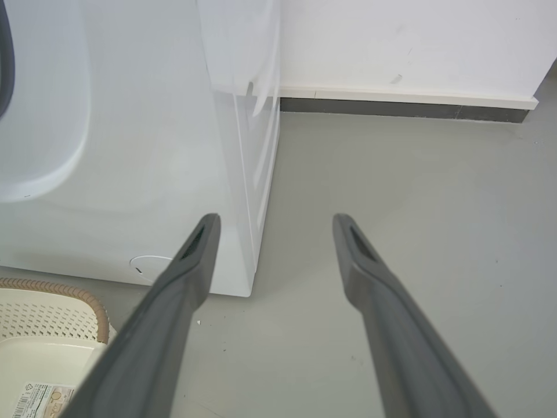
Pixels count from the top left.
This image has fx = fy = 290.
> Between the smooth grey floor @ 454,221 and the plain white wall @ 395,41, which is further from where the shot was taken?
The plain white wall.
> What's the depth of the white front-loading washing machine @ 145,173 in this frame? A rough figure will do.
0.25 metres.
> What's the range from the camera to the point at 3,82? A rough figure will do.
0.21 metres.
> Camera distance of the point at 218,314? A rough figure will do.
0.47 metres.
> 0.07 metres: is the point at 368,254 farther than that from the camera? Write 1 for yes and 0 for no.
1
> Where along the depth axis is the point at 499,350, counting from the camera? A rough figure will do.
0.43 metres.
